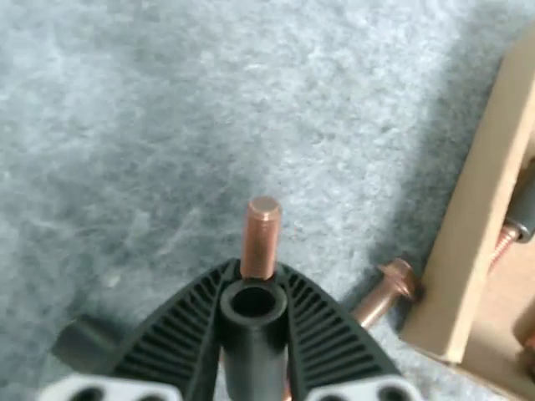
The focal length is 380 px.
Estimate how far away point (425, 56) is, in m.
0.19
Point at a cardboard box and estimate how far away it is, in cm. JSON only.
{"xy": [468, 234], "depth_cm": 13.9}
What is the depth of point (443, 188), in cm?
17.4
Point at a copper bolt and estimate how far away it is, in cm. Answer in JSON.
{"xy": [261, 224], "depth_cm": 9.6}
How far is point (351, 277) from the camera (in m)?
0.16
